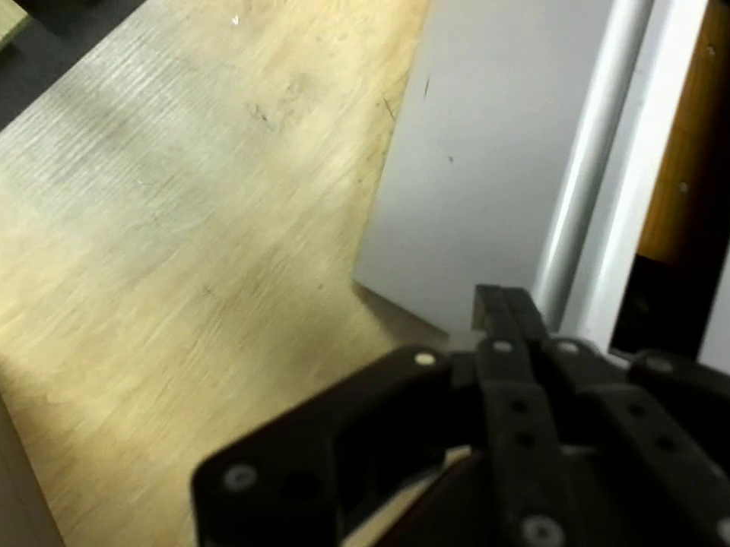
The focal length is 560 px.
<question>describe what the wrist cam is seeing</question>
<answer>A black gripper is over a scuffed light wood surface, next to a flat grey panel with a white edge and a dark opening beside it.</answer>
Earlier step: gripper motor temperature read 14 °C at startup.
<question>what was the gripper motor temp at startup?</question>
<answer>It was 14 °C at startup.</answer>
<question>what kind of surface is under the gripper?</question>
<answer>a light, worn wooden surface</answer>
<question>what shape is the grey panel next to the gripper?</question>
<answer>flat with straight edges</answer>
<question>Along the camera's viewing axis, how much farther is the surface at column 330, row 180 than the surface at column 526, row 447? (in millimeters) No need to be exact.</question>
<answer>433</answer>
